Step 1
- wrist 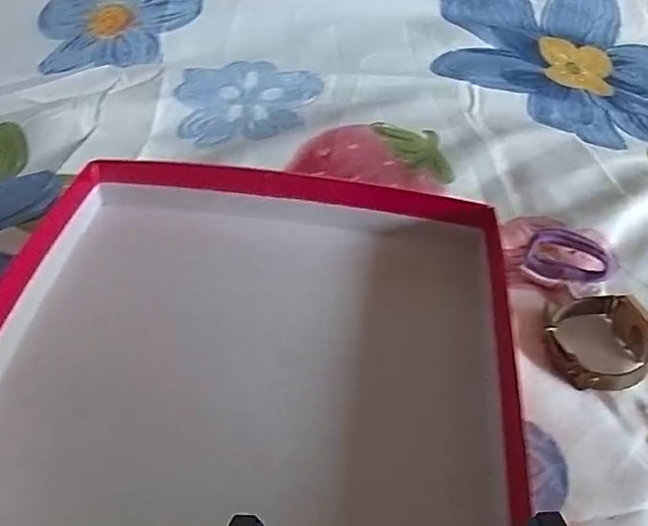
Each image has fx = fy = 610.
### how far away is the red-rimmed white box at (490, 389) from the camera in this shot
23.3 cm.

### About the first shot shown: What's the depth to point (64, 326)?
25.3 cm.

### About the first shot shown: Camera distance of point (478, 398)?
23.3 cm.

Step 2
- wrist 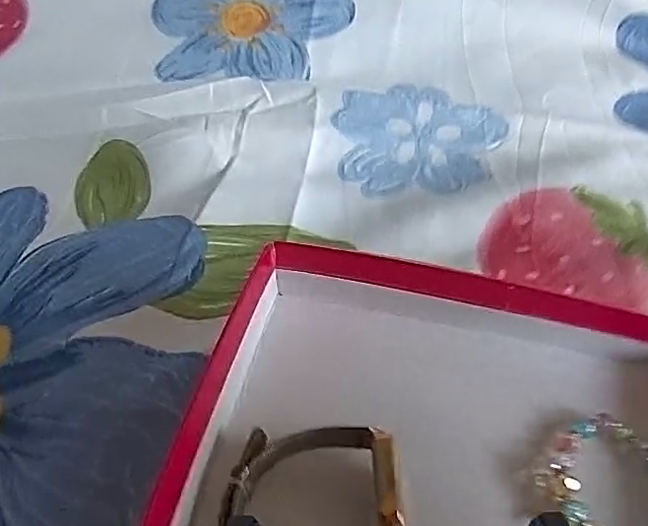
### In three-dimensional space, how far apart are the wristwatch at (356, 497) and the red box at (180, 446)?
6.1 cm.

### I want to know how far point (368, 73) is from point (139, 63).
16.6 cm.

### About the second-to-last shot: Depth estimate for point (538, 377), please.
25.5 cm.

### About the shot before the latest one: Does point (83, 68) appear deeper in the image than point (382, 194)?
Yes.

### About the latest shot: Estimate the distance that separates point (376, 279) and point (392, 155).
15.2 cm.

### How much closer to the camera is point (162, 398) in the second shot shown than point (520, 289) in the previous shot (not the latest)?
8.9 cm.

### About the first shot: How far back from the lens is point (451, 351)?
25.2 cm.

